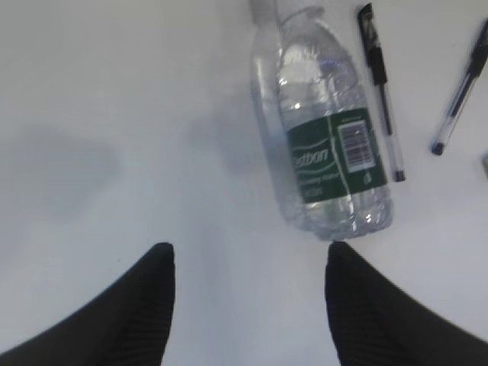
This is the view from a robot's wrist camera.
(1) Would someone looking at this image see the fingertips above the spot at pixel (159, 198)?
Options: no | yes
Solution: no
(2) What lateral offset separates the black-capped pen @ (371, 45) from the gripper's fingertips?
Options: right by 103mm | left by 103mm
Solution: right by 103mm
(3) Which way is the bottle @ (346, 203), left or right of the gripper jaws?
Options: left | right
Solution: right
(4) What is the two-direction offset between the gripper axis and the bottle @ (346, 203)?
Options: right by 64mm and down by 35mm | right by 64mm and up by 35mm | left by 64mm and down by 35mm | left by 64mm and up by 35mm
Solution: right by 64mm and down by 35mm
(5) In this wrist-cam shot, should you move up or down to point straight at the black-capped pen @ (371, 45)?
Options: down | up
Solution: up
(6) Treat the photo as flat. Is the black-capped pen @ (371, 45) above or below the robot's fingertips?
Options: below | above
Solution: above
